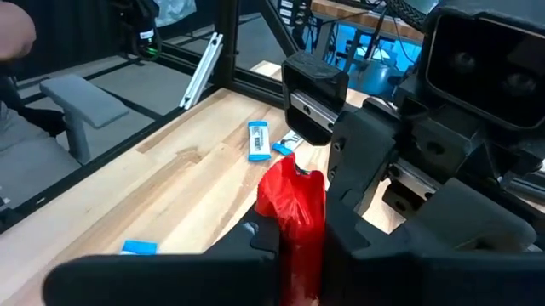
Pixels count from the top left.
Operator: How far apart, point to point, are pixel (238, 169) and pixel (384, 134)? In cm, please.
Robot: around 29.9 cm
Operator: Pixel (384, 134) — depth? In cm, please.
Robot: around 11.2 cm
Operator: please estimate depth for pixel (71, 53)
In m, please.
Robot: around 2.014 m
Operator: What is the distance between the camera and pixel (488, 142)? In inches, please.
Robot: around 4.2 in
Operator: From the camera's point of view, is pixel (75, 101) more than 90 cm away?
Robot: no
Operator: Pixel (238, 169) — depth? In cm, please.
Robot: around 39.5 cm
